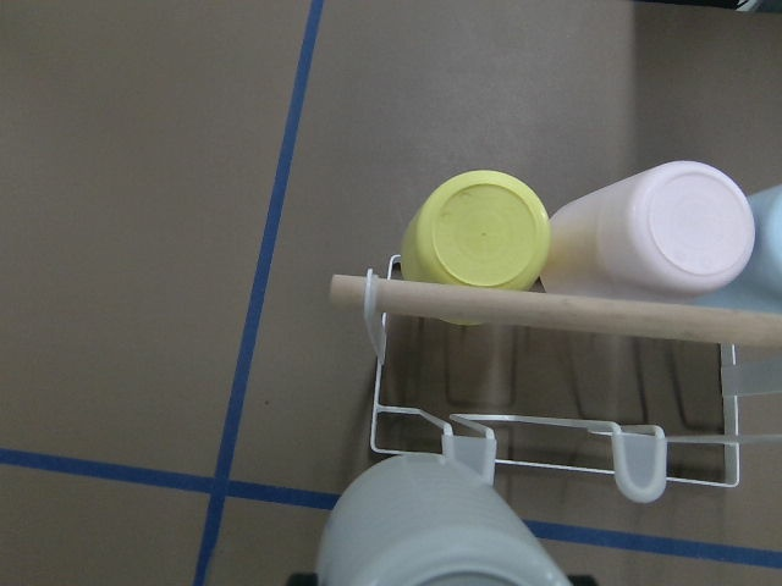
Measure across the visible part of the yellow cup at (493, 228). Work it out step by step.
True span ~ 5.8 cm
Opposite edges: (411, 222), (549, 233)
Apparent span = sqrt((549 - 411)**2 + (233 - 222)**2) = 138 px
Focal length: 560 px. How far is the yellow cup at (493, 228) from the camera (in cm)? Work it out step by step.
Distance = focal length * true span / apparent span = 560 * 5.8 / 138 = 23.5 cm
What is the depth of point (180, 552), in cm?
35.9
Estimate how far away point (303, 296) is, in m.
0.397
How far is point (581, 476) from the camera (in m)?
0.362
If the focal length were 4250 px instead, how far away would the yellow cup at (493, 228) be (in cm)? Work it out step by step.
Distance = focal length * true span / apparent span = 4250 * 5.8 / 138 = 178.6 cm
